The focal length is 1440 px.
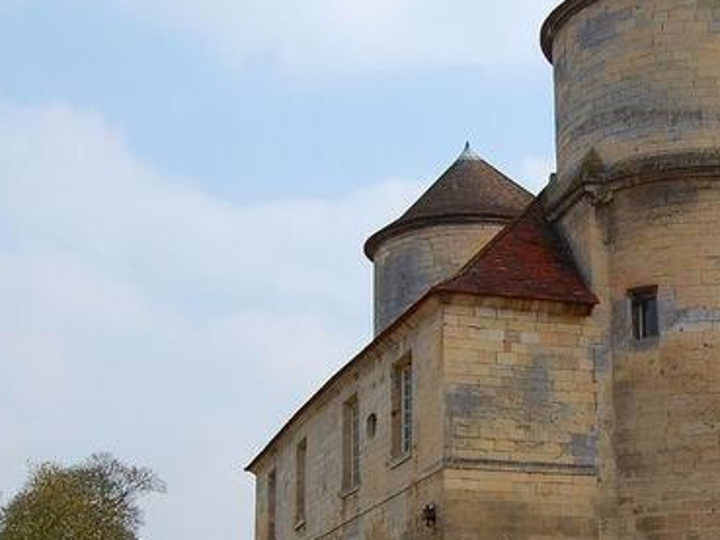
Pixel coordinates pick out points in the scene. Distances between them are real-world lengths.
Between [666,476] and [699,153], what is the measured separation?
192 inches

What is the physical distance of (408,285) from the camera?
32049 millimetres

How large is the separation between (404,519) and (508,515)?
6.72 feet

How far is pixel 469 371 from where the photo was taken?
20209 millimetres

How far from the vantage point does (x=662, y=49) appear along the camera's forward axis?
71.1ft

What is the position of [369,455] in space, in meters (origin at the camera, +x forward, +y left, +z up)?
(23.41, -0.16, -3.03)

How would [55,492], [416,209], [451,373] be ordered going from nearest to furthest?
[451,373], [416,209], [55,492]

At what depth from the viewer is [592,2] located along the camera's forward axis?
22.5 metres

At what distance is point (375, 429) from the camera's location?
76.4 ft

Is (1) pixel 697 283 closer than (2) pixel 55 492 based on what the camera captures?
Yes

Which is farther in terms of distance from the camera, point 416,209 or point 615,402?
point 416,209

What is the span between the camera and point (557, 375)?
20470 millimetres

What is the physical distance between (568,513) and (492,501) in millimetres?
1117

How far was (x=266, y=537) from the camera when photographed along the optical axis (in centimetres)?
3082

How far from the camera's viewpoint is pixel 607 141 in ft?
71.5

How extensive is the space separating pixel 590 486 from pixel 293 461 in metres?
10.2

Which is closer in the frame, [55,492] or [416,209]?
[416,209]

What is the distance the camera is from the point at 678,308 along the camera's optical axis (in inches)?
801

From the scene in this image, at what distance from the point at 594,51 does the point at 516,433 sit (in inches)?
250

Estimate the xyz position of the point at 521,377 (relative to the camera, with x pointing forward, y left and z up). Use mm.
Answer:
(20360, -2313, -1531)

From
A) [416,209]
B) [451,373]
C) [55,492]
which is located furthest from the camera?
[55,492]

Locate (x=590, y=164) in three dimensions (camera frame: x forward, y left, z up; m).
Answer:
(21.53, -3.47, 1.59)

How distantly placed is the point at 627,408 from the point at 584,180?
11.7ft
